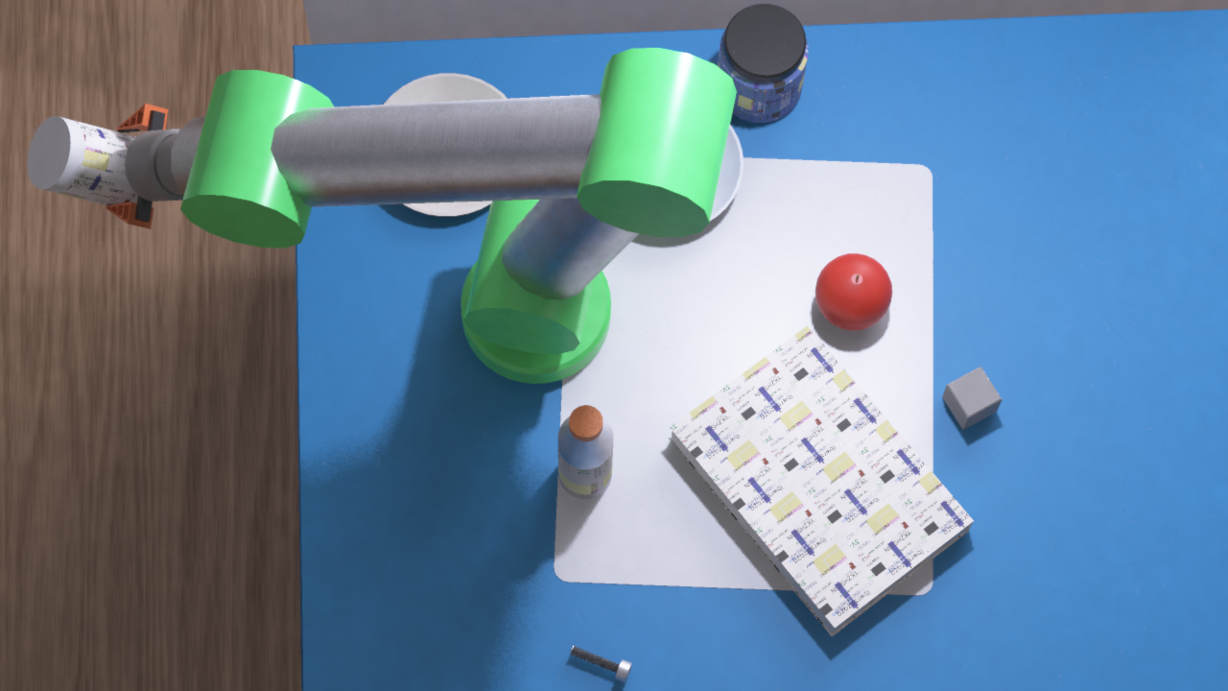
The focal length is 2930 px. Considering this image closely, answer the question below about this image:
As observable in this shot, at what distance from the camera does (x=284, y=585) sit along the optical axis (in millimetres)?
3484

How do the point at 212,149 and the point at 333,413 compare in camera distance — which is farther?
the point at 333,413

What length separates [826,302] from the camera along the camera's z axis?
273.7cm

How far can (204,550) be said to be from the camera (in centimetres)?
349.7

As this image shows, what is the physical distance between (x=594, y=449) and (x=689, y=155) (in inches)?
15.61

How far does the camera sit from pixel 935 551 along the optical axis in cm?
269.5

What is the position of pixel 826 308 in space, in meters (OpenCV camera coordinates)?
(0.199, -0.035, 2.740)

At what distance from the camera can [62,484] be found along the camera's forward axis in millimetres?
3523

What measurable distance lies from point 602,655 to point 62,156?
660 mm

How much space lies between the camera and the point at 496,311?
2.623 meters

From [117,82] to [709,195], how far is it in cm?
156.7

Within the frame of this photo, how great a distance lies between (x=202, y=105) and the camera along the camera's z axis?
369.4 centimetres

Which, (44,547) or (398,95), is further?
(44,547)

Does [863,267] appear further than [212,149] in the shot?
Yes

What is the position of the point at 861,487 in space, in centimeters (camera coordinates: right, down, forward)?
(22.8, 13.0, 269.3)

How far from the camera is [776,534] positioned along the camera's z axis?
8.783ft

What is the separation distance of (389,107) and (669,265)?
46.0 cm
